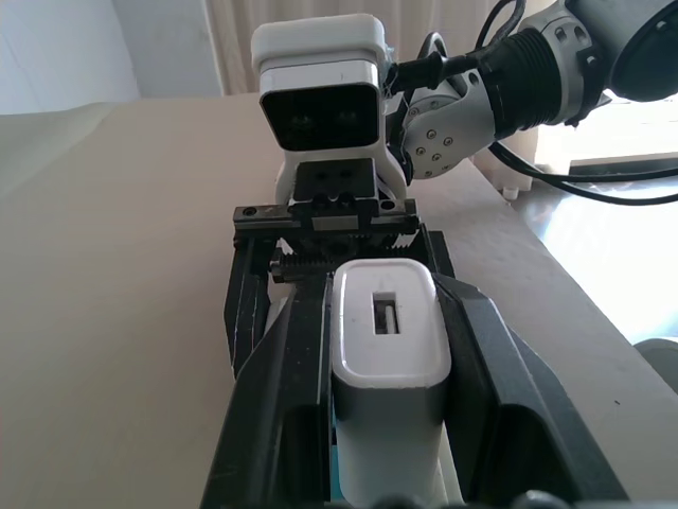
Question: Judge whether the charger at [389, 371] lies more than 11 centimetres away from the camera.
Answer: No

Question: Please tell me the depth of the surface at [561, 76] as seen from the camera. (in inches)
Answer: 8.8 inches

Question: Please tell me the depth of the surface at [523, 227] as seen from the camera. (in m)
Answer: 0.281 metres

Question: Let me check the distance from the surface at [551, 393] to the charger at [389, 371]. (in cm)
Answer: 2.6 centimetres

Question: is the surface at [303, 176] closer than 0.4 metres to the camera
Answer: Yes

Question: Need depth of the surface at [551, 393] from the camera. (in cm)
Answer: 6.3 centimetres

